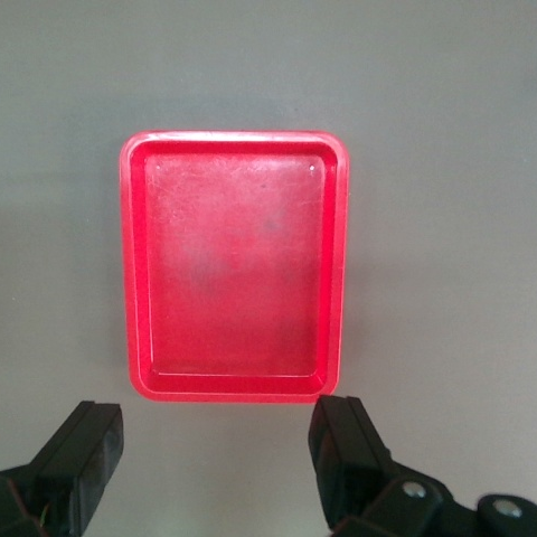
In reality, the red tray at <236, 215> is 264 millimeters wide.
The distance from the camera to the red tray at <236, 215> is 540 millimeters.
